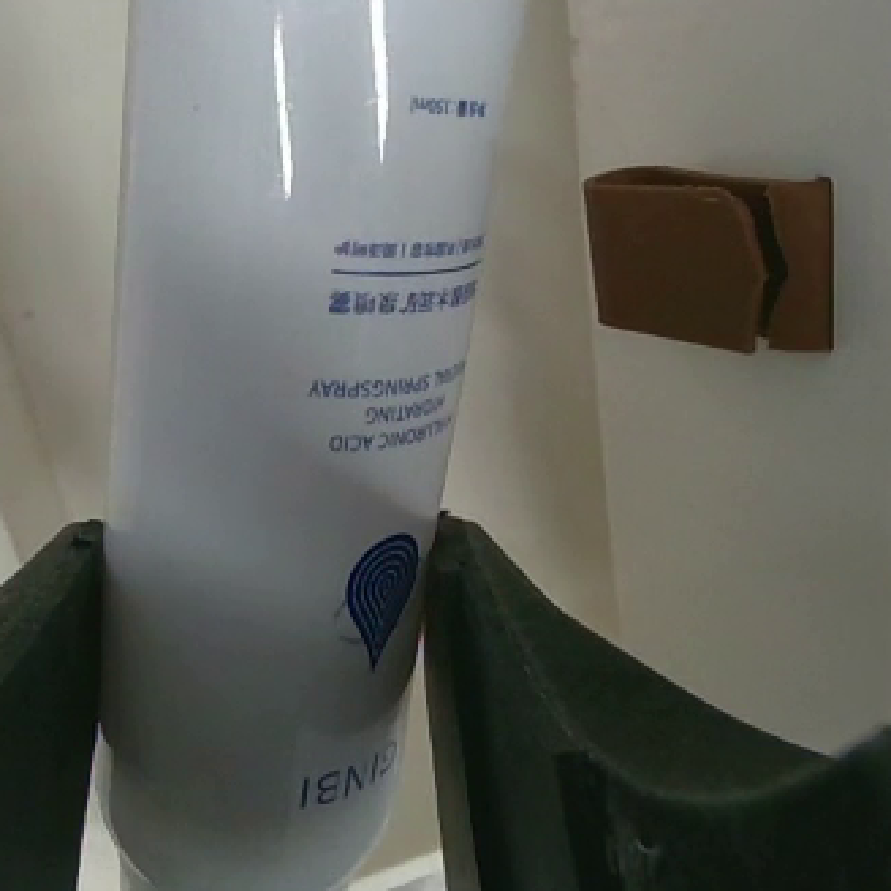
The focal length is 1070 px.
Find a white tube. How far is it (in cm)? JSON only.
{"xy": [305, 237], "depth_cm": 10.5}
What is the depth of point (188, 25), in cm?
10.2
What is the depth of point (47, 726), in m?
0.102
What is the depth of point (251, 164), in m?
0.103
